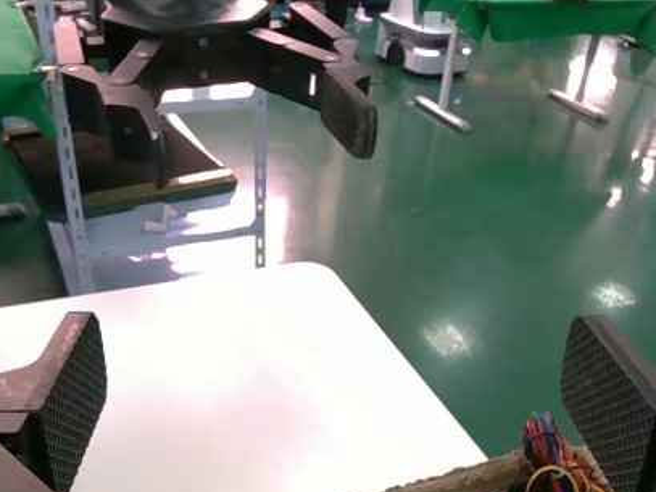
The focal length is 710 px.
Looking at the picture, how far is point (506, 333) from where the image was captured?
2286mm

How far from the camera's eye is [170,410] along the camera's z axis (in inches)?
34.01

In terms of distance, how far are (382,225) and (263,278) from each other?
5.835ft

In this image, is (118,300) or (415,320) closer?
(118,300)

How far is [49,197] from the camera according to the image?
178.4cm

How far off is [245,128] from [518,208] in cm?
142.9

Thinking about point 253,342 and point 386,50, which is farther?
point 386,50

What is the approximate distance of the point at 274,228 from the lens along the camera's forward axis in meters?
2.79

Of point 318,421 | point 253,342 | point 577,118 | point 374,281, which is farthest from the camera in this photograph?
point 577,118

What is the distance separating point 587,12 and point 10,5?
2949 millimetres

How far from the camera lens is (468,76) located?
487.9 cm

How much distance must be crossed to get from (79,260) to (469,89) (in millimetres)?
3483

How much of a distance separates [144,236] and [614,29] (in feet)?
10.26

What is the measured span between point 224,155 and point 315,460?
2.65 metres

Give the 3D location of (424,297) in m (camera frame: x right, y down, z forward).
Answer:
(0.329, 0.181, 2.441)

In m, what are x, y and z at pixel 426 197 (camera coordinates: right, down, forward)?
(0.427, -0.208, 3.146)

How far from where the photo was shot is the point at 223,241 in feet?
6.63

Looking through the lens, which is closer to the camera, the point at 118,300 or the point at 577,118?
the point at 118,300

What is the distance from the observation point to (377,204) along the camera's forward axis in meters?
3.05

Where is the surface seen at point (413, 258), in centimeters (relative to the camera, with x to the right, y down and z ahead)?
(31.5, 5.2, 265.8)

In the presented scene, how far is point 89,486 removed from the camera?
2.452 feet

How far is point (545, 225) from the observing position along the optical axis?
2.99 m

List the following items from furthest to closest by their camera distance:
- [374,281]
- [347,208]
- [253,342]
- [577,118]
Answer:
1. [577,118]
2. [347,208]
3. [374,281]
4. [253,342]
